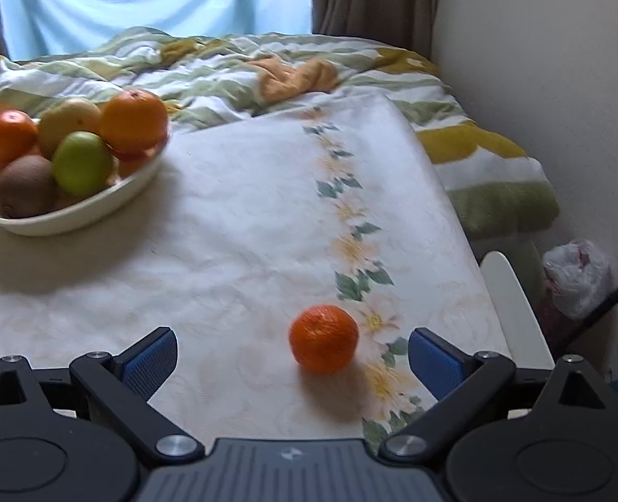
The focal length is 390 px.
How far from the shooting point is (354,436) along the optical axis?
0.585 feet

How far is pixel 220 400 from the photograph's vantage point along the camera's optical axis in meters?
0.188

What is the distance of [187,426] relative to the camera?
0.580 ft

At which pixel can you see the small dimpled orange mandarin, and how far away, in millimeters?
(323, 344), 187 millimeters

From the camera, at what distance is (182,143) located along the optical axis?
0.356 m

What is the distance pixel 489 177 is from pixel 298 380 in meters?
0.428

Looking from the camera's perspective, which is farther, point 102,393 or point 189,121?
point 189,121

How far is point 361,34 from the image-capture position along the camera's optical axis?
1.286 m

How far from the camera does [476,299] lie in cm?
22.6

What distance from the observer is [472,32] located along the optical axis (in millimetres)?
930

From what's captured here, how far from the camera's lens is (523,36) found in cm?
72.0

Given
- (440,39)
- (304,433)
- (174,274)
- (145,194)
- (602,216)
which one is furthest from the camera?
(440,39)

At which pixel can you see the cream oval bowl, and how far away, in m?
[74, 219], 0.242 m

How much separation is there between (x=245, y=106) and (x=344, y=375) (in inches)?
26.66

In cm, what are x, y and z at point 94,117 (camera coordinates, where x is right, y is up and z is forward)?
(-19.5, 12.2, 30.4)

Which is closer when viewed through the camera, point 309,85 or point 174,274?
point 174,274

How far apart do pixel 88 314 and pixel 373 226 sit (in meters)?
0.205

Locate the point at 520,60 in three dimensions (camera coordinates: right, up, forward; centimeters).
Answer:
(51.1, 44.8, 75.5)

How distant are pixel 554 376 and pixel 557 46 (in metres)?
0.847
